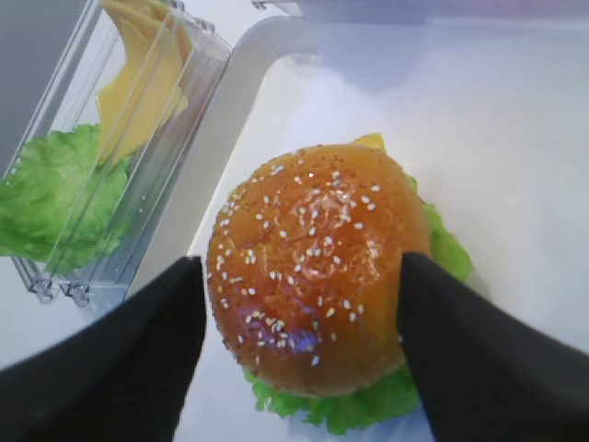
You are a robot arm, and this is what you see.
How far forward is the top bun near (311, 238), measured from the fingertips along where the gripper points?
Around 24 mm to go.

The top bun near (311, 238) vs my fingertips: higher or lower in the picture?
The top bun near (311, 238) is higher in the picture.

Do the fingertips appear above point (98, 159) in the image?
No.

